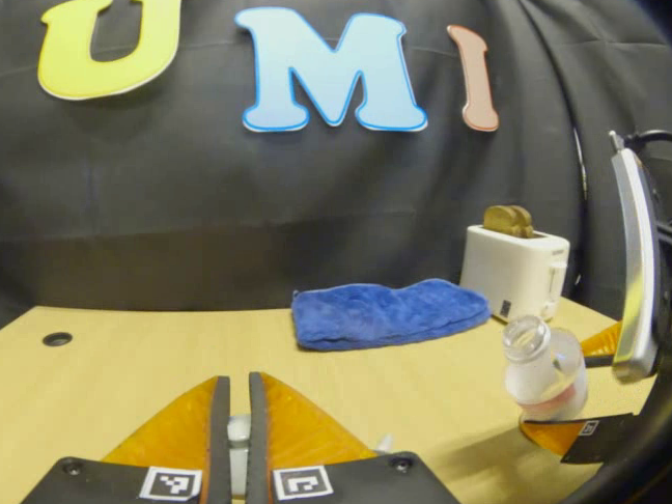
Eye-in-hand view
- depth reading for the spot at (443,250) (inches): 29.4
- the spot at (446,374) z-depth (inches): 17.1
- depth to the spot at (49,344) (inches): 15.2
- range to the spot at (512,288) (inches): 21.7
